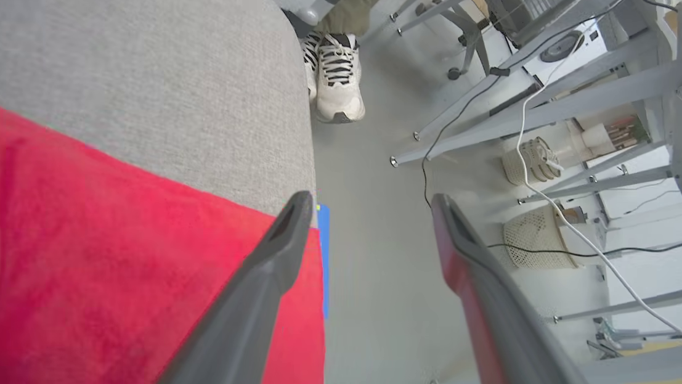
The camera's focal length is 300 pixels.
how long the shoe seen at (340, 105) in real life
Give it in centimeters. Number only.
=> 19.7
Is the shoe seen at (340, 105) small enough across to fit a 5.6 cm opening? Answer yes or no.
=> no
